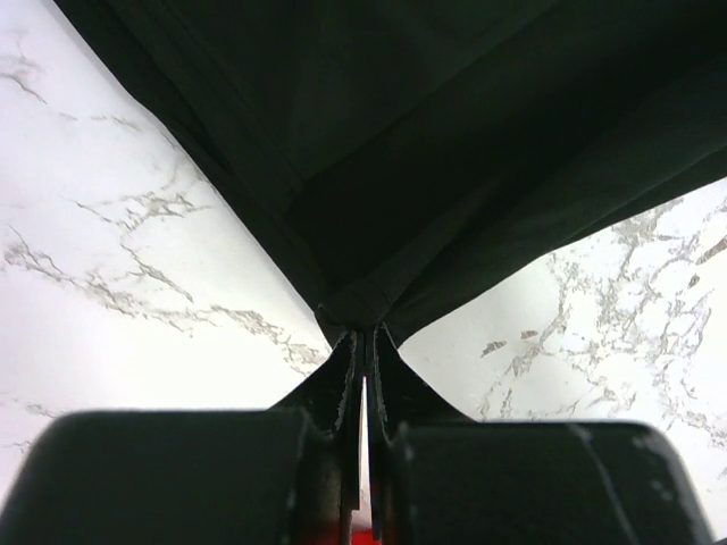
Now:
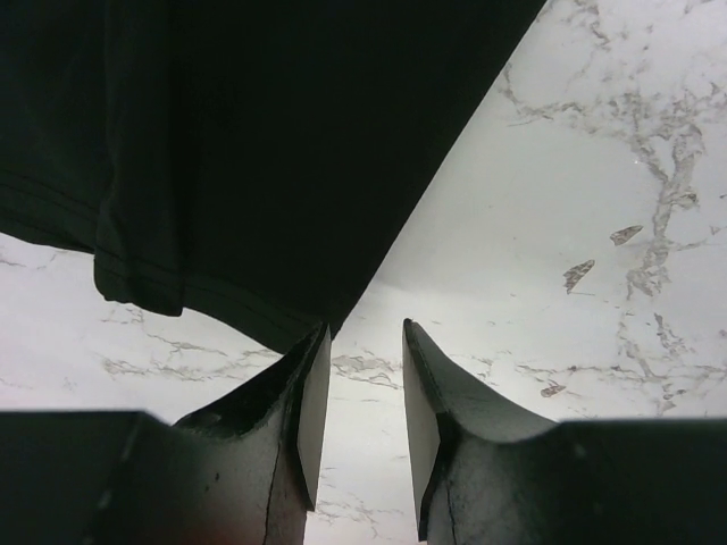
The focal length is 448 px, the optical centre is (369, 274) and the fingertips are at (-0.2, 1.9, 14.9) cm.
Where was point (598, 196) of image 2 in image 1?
[531, 306]
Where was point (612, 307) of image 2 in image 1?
[495, 375]
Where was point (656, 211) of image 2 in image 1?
[547, 328]
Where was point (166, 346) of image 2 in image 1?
[130, 265]
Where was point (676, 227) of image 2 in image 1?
[549, 341]
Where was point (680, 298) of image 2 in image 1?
[526, 383]
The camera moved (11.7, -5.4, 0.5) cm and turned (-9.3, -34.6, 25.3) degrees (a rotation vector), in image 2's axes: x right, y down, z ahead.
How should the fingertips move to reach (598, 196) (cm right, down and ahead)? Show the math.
In image 1: (531, 306)
Lens distortion: small
Without the rotation = (531, 306) rotated by (9.3, 34.6, -25.3) degrees = (968, 24)
Disparity in x = 968 − 598 = 370 px
Pixels from centre = 968 − 369 = 599 px
Depth = (focal length × move right − pixels from centre × move ahead) / disparity = (448 × 11.7 − 599 × 0.5) / 370 = (5241.6 − 299.5) / 370 = 4942.1 / 370 = 13.4 cm
Right of the camera = (x − centre x) × depth / focal length = (598 − 369) × 13.4 / 448 = 6.8 cm
Down from the camera = (y − centre y) × depth / focal length = (196 − 274) × 13.4 / 448 = -2.3 cm
Offset = (right, down, depth) − fingertips = (6.8, -2.3, 13.4) − (-0.2, 1.9, 14.9) = (7.0, -4.2, -1.5) cm
Between the fingers? no
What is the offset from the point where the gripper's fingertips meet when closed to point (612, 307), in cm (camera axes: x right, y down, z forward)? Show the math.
In image 1: (495, 375)
Lens distortion: small
Without the rotation = (495, 375) rotated by (9.3, 34.6, -25.3) degrees = (929, 157)
Disparity in x = 929 − 612 = 317 px
Pixels from centre = 929 − 369 = 560 px
Depth = (focal length × move right − pixels from centre × move ahead) / disparity = (448 × 11.7 − 560 × 0.5) / 317 = (5241.6 − 280) / 317 = 4961.6 / 317 = 15.7 cm
Right of the camera = (x − centre x) × depth / focal length = (612 − 369) × 15.7 / 448 = 8.5 cm
Down from the camera = (y − centre y) × depth / focal length = (307 − 274) × 15.7 / 448 = 1.2 cm
Offset = (right, down, depth) − fingertips = (8.5, 1.2, 15.7) − (-0.2, 1.9, 14.9) = (8.7, -0.7, 0.8) cm
Between the fingers? no
